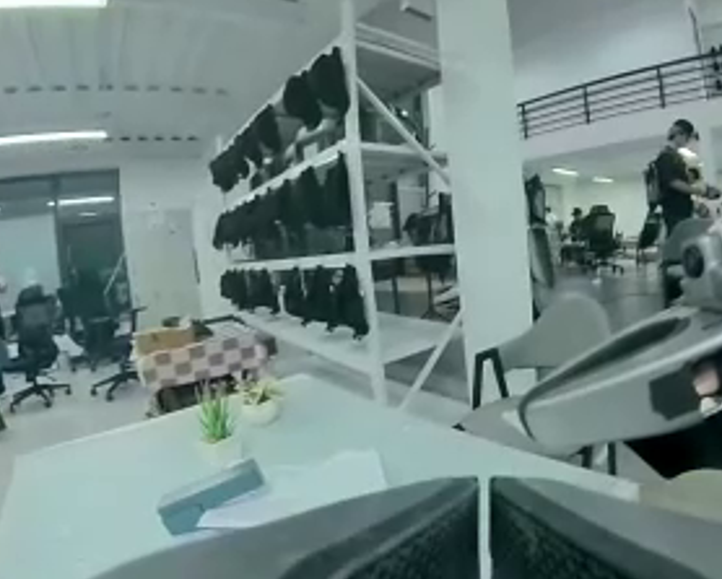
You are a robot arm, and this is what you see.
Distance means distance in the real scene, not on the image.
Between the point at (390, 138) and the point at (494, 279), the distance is 77.2cm.
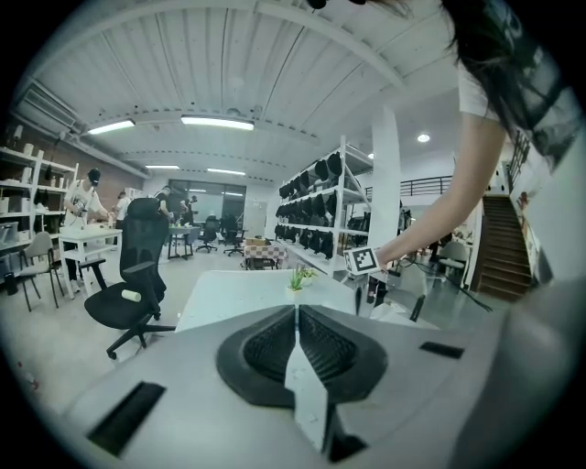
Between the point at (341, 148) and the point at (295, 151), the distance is 246.3cm.
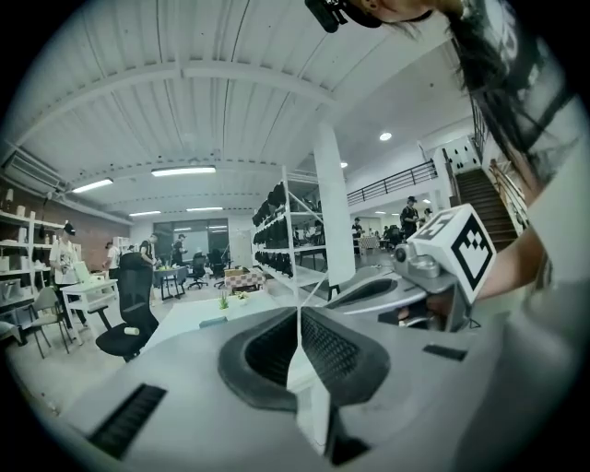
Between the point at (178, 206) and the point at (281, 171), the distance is 426.6cm.
